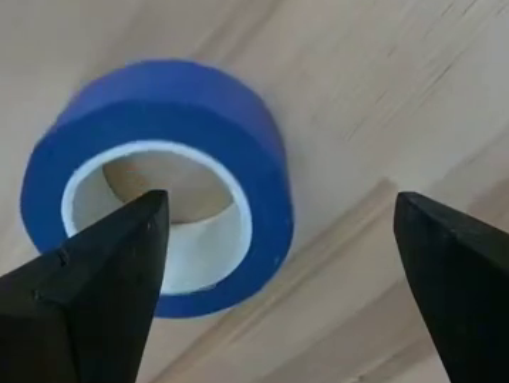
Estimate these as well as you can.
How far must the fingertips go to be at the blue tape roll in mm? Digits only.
40
